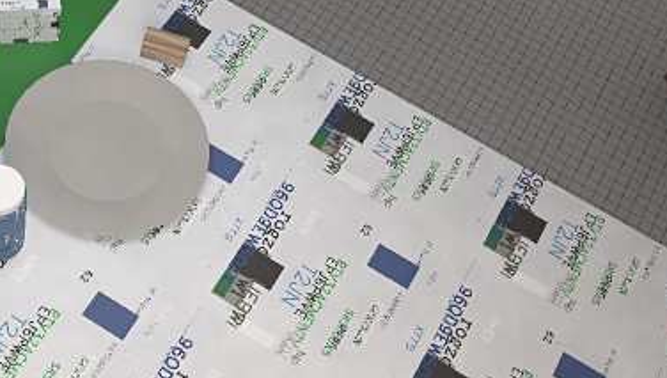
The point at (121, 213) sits 5 ft from the camera.
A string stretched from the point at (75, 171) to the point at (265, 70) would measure 1 ft.
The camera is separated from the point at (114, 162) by 5 ft.
